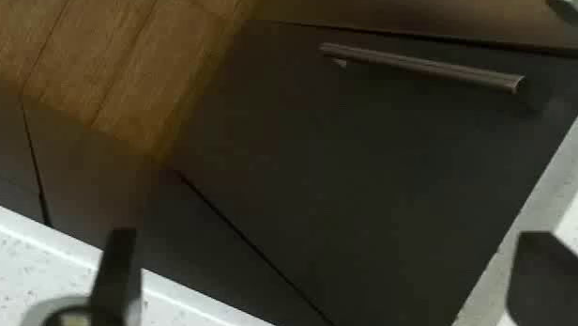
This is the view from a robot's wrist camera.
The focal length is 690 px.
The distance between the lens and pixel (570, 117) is 50.2 centimeters.
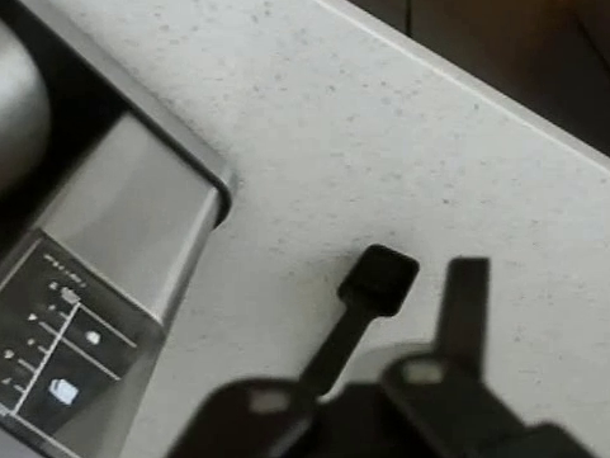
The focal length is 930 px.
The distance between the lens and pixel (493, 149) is 60.8 centimeters.
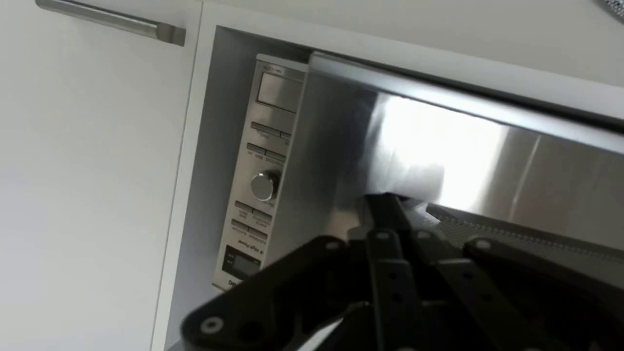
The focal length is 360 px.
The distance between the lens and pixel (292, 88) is 32.6 centimeters.
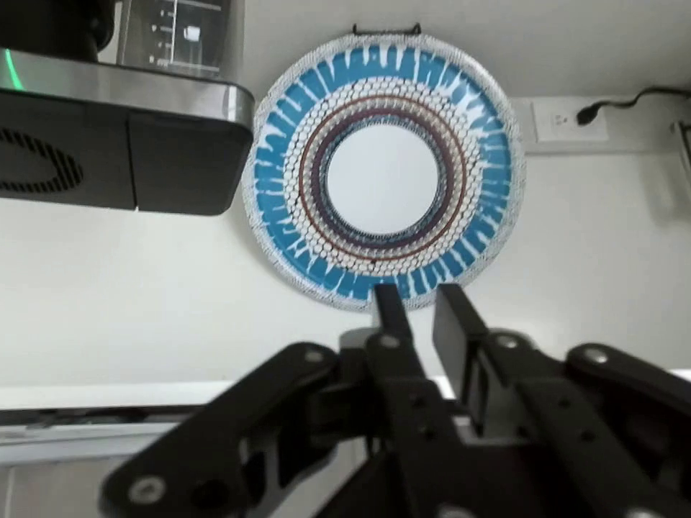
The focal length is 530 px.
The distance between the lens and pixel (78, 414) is 44.6 centimeters.
